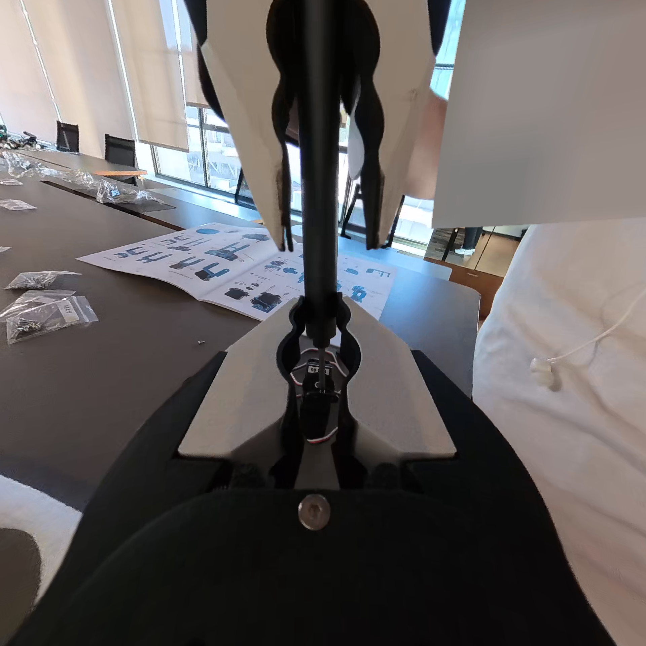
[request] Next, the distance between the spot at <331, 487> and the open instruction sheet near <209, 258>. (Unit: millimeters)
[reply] approx 352 mm
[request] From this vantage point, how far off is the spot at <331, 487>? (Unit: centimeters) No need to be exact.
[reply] Somewhere near 17 cm.
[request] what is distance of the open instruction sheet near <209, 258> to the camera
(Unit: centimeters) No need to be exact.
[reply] 40 cm.
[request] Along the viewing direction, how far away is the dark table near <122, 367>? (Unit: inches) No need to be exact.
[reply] It's 9 in away.
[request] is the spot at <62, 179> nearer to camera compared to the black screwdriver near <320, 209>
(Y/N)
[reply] N
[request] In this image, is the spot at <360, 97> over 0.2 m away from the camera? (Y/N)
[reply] N
